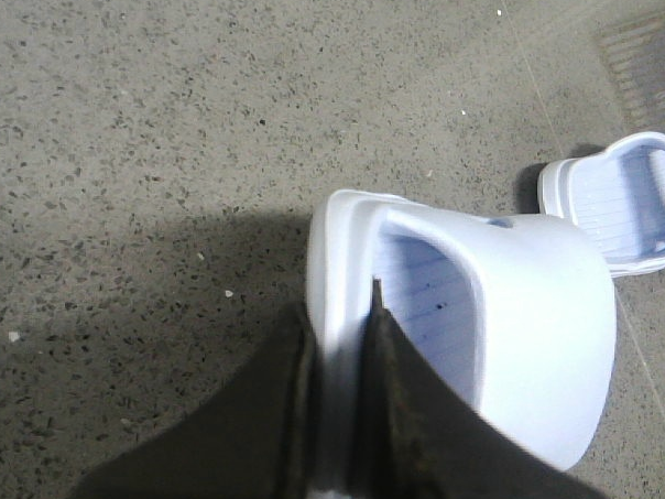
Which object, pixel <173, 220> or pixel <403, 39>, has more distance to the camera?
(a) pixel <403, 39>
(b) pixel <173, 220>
a
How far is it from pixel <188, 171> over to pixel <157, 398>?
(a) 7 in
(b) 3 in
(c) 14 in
b
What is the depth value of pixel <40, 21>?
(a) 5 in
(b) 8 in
b
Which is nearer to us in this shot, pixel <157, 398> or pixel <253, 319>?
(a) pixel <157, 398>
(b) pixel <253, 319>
a
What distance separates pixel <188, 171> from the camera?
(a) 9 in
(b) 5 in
a
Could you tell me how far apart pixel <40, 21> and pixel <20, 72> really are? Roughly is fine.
1 in
